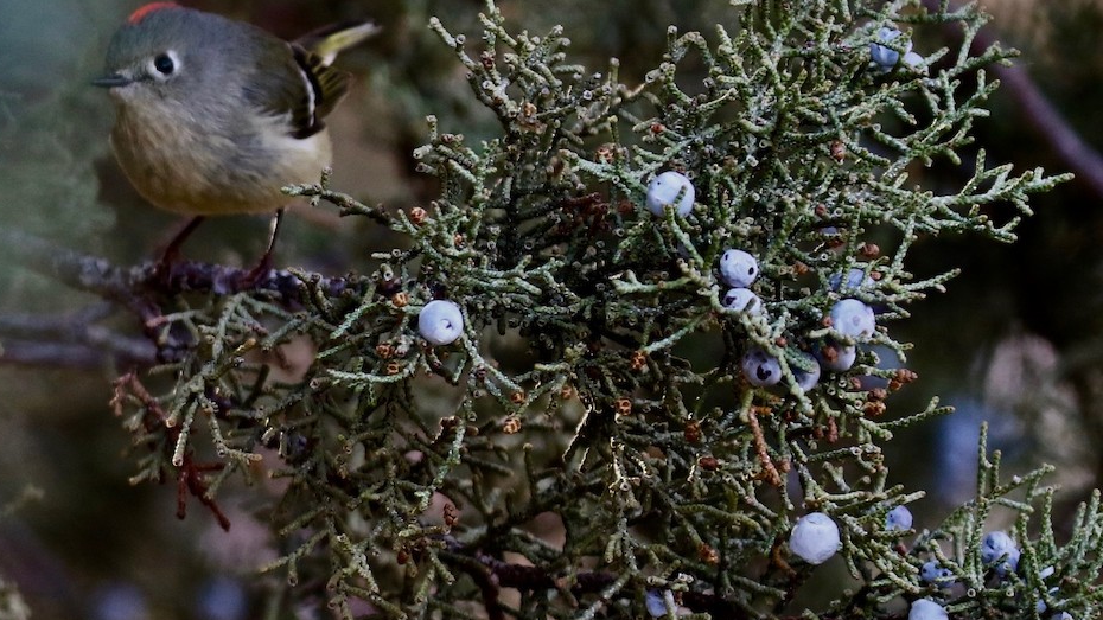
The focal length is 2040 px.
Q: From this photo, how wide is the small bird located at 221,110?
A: about 4.5 cm
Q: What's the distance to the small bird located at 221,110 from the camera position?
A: about 39.7 cm
